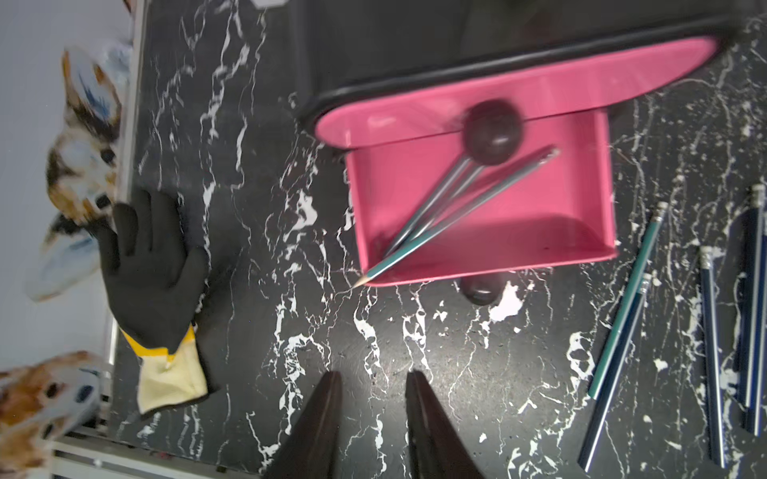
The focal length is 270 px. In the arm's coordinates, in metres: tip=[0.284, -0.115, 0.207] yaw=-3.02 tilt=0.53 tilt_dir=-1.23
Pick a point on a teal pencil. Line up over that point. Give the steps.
Teal pencil: pixel (541, 155)
Spot straight below the gripper: (398, 293)
Gap right in the picture ≈ 0.111 m
Gap up in the picture ≈ 0.110 m
Picture right, in the arm's axes = (cos(yaw), sin(yaw)) = (cos(-3.02), sin(-3.02)) = (-0.993, -0.121)
Picture up, in the arm's axes = (-sin(yaw), cos(yaw)) = (0.121, -0.993)
Move = gap right × picture right + gap up × picture up = 0.111 × (-0.993, -0.121) + 0.110 × (0.121, -0.993) = (-0.097, -0.123) m
Goal = tip + move = (0.284, -0.115) + (-0.097, -0.123) = (0.187, -0.238) m
Length of the move = √((-0.097)² + (-0.123)²) = 0.157 m
Lined up before moving (within 0.02 m)? 0.157 ≥ 0.02, so no
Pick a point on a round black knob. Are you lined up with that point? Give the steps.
Round black knob: pixel (493, 120)
Spot straight below the gripper: (398, 293)
Gap right in the picture ≈ 0.054 m
Gap up in the picture ≈ 0.103 m
Picture right, in the arm's axes = (cos(yaw), sin(yaw)) = (cos(-3.02), sin(-3.02)) = (-0.993, -0.121)
Picture up, in the arm's axes = (-sin(yaw), cos(yaw)) = (0.121, -0.993)
Move = gap right × picture right + gap up × picture up = 0.054 × (-0.993, -0.121) + 0.103 × (0.121, -0.993) = (-0.041, -0.109) m
Goal = tip + move = (0.284, -0.115) + (-0.041, -0.109) = (0.243, -0.224) m
Length of the move = √((-0.041)² + (-0.109)²) = 0.116 m
Lined up (within 0.02 m)? 0.116 ≥ 0.02, so no
